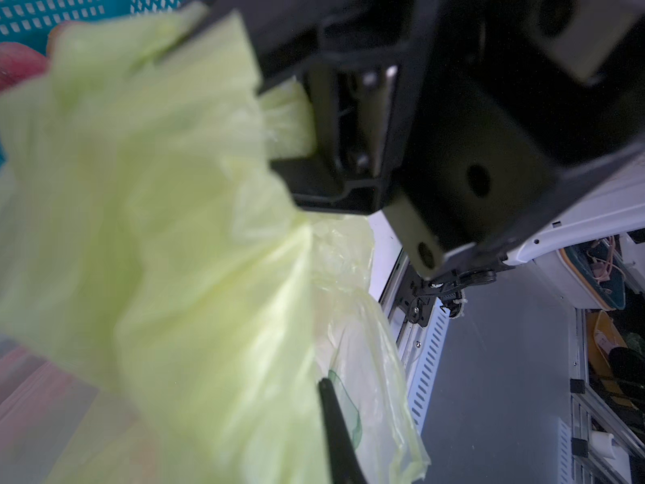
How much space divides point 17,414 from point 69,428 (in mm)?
39

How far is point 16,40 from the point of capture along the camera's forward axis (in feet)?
0.96

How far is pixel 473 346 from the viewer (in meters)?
0.51

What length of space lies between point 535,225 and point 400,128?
0.04 metres

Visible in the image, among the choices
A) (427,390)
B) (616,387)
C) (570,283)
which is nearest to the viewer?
(427,390)

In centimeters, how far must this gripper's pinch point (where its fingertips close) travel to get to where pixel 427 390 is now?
40.6

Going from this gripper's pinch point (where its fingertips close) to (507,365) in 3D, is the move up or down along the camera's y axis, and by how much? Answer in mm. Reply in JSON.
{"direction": "down", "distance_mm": 178}

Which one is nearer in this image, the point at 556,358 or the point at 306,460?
the point at 306,460

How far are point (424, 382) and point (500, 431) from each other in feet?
0.61

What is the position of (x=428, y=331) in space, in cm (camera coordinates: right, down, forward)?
(18.0, 14.2, 46.6)

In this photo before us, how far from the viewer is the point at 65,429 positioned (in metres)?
0.23

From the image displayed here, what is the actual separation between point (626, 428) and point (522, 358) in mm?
385

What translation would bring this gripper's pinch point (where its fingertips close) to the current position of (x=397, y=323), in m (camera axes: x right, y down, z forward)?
(0.122, 0.074, 0.346)

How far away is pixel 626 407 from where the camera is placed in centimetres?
117.5

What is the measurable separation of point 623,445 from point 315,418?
100.1 cm

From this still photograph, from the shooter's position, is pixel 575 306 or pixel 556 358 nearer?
pixel 556 358

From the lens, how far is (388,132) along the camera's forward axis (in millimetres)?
67

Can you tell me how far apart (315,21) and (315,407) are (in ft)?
0.27

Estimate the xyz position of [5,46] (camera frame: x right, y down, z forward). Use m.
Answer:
(-0.293, -0.170, 0.243)

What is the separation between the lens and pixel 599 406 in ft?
2.11

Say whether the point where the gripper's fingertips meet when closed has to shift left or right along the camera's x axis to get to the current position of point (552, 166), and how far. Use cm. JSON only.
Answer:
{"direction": "right", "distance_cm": 4.3}

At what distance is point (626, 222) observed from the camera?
0.966ft

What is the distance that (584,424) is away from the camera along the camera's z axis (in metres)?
0.61

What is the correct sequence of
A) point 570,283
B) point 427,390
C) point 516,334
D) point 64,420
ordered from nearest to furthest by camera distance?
point 64,420 → point 427,390 → point 516,334 → point 570,283

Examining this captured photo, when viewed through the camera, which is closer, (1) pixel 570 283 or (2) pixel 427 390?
(2) pixel 427 390

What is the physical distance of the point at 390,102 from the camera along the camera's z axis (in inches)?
2.40

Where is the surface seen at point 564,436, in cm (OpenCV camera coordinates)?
(49.1, 36.9, 56.4)
